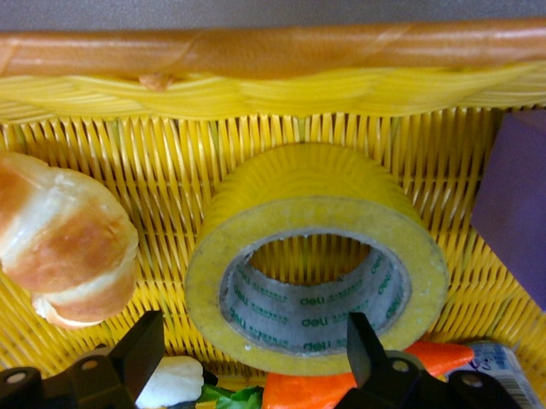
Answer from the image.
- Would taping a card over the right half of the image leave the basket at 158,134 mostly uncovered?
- yes
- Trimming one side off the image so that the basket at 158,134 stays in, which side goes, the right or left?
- right
